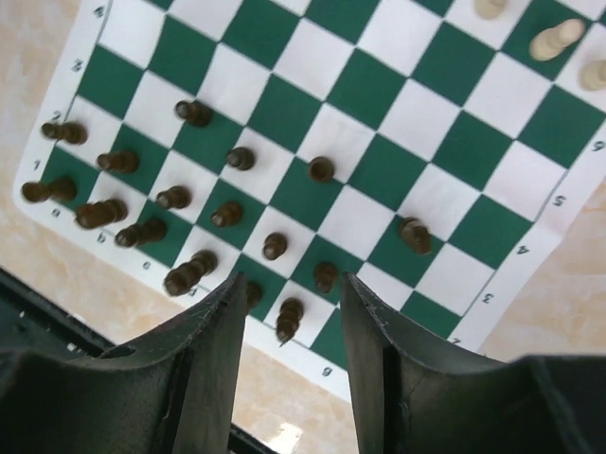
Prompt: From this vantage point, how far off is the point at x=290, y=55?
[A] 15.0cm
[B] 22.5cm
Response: B

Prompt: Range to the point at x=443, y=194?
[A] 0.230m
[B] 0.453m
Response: A

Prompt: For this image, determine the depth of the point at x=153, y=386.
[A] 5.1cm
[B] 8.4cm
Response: A

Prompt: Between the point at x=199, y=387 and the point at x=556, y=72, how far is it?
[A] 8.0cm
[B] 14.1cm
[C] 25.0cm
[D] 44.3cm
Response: C

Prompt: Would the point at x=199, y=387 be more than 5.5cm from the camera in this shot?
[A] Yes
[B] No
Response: A

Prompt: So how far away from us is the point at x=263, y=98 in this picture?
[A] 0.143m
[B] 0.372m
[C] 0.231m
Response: C

